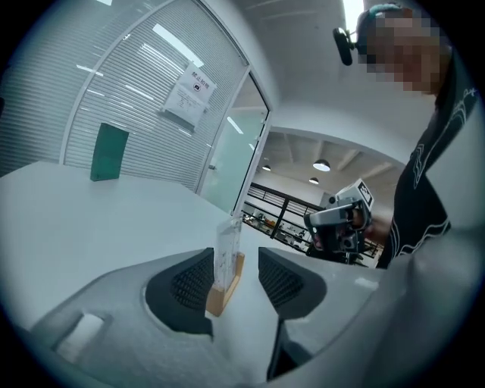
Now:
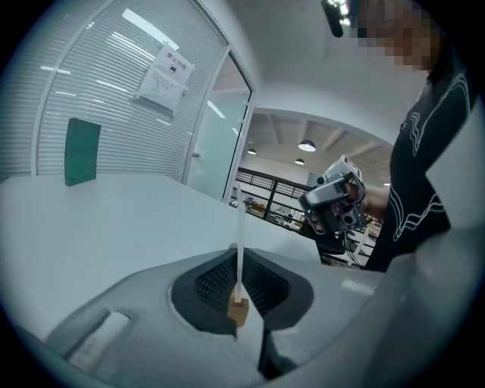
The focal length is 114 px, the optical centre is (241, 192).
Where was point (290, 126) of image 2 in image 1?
[306, 145]
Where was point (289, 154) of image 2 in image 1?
[303, 172]
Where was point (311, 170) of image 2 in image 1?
[325, 190]
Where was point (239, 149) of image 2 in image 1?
[253, 165]
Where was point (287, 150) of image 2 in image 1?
[302, 168]
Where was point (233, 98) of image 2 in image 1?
[252, 115]
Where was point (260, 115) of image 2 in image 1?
[276, 133]
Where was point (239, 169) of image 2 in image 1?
[252, 184]
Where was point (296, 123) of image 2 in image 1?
[312, 143]
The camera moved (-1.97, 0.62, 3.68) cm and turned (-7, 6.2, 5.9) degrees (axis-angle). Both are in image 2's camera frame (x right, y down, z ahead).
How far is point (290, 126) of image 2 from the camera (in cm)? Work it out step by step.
Same point in image 1: (306, 145)
Lens distortion: too large to triangulate
Depth ≈ 381.3 cm
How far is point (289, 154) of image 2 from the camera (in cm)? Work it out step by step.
Same point in image 1: (303, 172)
Lens distortion: too large to triangulate
Depth ≈ 519.2 cm
